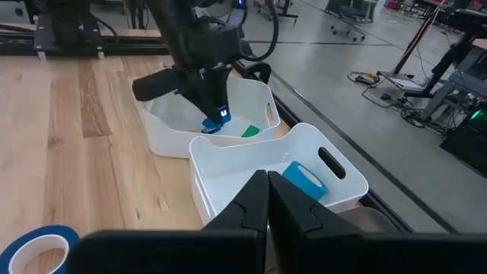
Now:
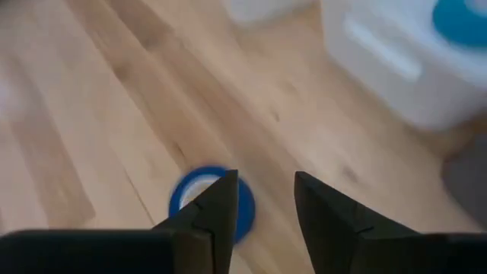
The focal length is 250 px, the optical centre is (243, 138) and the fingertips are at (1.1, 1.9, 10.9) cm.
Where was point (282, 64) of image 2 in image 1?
[163, 187]
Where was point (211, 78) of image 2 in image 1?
[114, 176]
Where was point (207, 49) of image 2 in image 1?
[124, 159]
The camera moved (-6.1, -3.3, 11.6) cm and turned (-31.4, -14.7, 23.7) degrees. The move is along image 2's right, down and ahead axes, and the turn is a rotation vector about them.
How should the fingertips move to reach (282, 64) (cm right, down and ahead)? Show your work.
Match in image 1: (163, 187)
Lens distortion: small
With the camera's turn undone = (163, 187) rotated by (31.4, 14.7, -23.7) degrees = (226, 65)
Disparity in x = 226 - 282 = -56 px
Pixels from centre = 226 - 243 = -17 px
Depth = (focal length * move right - pixels from centre * move ahead) / disparity = (250 * (-6.1) - (-17) * 11.6) / (-56) = (-1525 - (-197.2)) / (-56) = -1327.8 / (-56) = 23.7 cm
Right of the camera = (x - centre x) * depth / focal length = (282 - 243) * 23.7 / 250 = 3.7 cm
Down from the camera = (y - centre y) * depth / focal length = (64 - 138) * 23.7 / 250 = -7.0 cm
From the fingertips = (right, down, depth) - fingertips = (3.7, -7.0, 23.7) - (1.1, 1.9, 10.9) = (2.6, -8.9, 12.8) cm
Between the fingers? no
